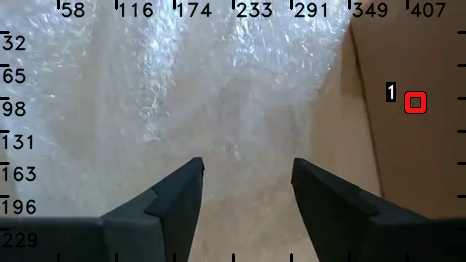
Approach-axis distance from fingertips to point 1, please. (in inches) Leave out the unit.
2.3

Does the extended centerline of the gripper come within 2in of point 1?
no

